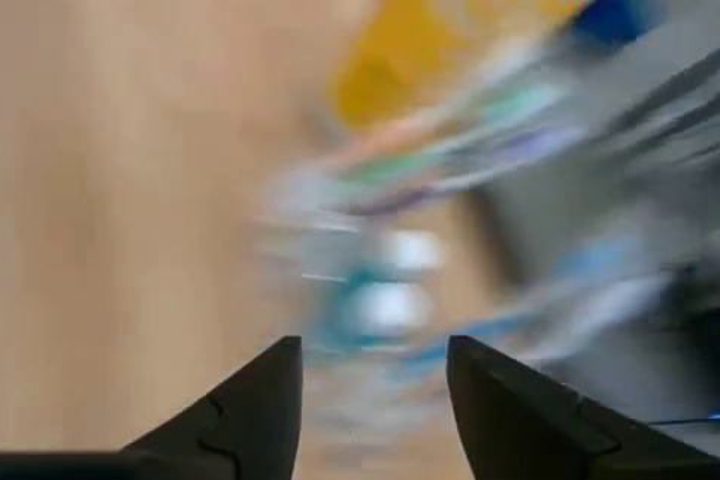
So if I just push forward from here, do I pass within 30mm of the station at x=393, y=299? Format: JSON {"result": false}
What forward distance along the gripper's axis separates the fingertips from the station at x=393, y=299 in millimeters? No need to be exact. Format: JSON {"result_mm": 116}
